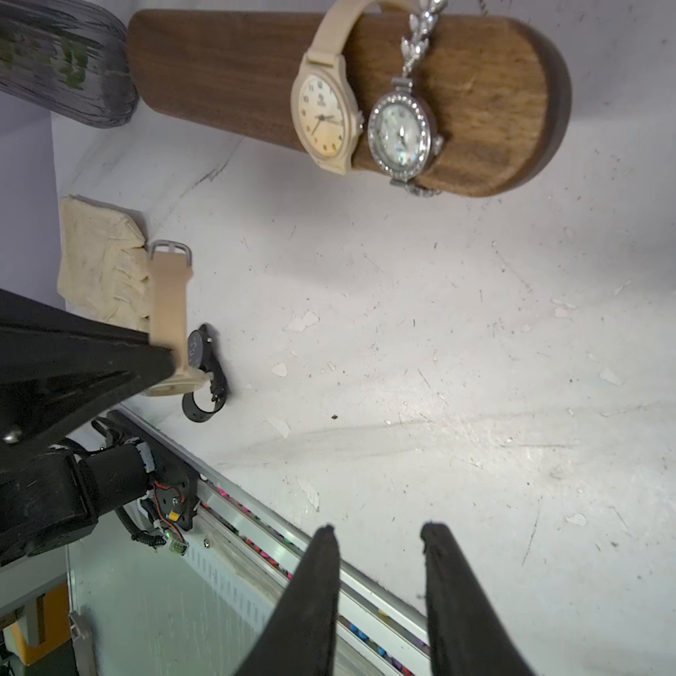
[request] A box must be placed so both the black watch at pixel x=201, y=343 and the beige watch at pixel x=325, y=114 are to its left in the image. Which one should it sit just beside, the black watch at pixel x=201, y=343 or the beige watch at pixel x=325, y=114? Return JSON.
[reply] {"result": "the beige watch"}
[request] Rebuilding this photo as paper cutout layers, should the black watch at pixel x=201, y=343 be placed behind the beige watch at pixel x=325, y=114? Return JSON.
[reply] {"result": "yes"}
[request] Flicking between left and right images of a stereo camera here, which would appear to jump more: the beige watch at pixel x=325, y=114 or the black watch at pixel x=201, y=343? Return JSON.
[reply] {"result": "the beige watch"}
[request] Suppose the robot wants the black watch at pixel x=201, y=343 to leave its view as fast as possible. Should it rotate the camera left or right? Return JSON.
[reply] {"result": "right"}
